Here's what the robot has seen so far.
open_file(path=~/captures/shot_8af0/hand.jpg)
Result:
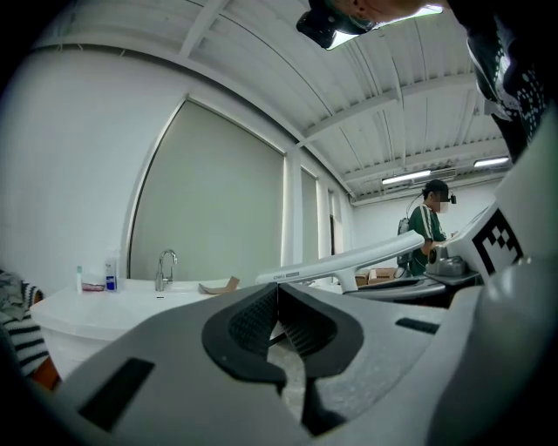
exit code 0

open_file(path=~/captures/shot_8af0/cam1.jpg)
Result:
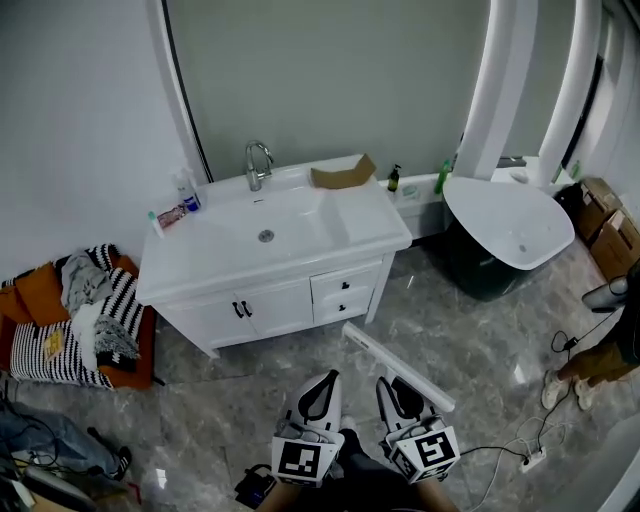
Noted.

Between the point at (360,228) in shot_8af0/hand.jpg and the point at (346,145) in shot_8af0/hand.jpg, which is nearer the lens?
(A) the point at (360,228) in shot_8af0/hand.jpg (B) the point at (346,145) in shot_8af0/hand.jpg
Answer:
B
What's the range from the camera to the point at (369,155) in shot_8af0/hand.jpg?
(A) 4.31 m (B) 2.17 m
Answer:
B
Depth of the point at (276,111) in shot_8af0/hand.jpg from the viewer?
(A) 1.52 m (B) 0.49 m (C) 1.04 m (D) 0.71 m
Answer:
A
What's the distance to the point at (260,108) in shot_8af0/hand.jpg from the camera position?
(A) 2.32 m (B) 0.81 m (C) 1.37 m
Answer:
C
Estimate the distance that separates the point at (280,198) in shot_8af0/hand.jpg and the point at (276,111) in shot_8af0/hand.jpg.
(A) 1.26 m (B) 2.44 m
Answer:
A
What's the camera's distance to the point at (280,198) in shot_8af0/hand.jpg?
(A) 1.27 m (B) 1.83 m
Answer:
B
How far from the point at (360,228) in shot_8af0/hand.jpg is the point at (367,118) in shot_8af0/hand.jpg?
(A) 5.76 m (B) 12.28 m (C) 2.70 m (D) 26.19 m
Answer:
C
